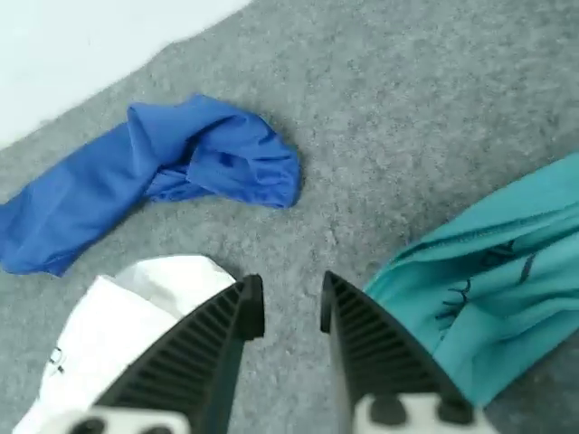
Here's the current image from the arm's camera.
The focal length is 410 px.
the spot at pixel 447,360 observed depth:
8.9 inches
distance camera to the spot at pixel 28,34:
16.3 inches
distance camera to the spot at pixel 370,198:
11.8 inches
